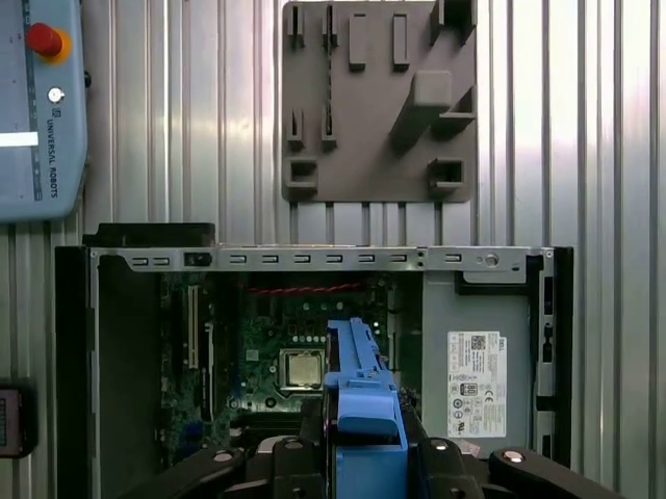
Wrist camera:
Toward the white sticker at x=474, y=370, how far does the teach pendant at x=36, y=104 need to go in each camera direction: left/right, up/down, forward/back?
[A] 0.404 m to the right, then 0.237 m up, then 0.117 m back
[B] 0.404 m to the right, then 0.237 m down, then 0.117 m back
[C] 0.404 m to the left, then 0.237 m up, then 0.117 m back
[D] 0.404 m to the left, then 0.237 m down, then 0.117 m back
B

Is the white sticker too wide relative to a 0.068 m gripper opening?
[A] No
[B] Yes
A

